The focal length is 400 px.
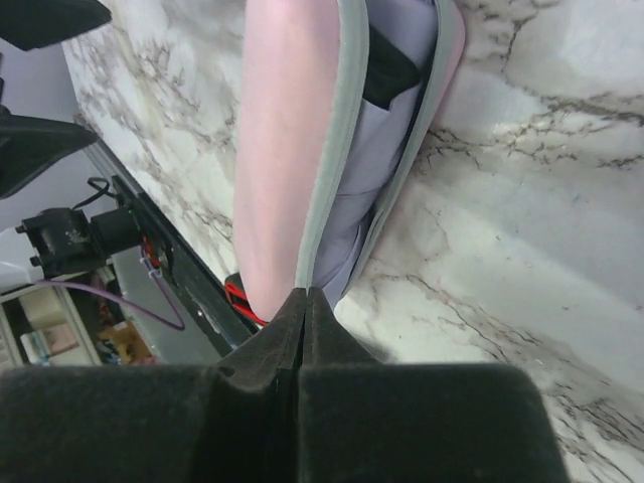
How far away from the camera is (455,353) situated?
0.686 feet

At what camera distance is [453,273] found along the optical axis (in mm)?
191

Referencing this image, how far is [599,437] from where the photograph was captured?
6.44 inches

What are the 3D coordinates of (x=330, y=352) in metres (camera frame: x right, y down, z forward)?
(0.001, 0.023, 0.085)

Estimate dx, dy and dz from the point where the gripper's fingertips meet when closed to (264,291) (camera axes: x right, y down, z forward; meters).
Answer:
(-0.025, 0.005, 0.052)

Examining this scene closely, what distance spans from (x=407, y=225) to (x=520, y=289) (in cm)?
6.1

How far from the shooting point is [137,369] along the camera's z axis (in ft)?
0.113

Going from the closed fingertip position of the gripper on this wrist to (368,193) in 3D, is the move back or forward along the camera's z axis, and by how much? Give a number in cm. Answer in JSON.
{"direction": "forward", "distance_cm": 2.4}

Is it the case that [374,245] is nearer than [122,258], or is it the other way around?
[374,245]

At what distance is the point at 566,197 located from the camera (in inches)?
5.49

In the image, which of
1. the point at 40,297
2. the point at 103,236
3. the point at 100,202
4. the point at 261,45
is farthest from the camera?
the point at 40,297

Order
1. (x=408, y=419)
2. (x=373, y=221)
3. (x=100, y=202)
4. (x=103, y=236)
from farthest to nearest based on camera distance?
(x=100, y=202), (x=103, y=236), (x=373, y=221), (x=408, y=419)

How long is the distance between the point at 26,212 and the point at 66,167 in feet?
0.394

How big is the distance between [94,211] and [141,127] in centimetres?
27.1

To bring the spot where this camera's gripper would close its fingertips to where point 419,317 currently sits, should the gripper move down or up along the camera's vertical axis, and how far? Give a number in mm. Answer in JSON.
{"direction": "down", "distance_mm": 21}

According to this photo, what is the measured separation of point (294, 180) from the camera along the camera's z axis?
0.151 metres

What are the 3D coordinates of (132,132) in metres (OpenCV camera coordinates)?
(-0.243, -0.140, 0.494)

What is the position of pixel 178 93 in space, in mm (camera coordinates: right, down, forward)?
(-130, -134, 349)

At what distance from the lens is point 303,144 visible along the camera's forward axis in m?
0.140

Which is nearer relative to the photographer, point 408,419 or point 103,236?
point 408,419

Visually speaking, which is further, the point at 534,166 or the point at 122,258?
the point at 122,258

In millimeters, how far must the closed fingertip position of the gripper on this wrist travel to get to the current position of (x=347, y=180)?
47

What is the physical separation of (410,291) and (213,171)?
0.716 ft

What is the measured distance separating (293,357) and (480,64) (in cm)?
12.7

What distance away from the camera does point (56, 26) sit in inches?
8.57

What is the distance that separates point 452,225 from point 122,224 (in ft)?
1.750

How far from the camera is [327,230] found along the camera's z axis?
175mm
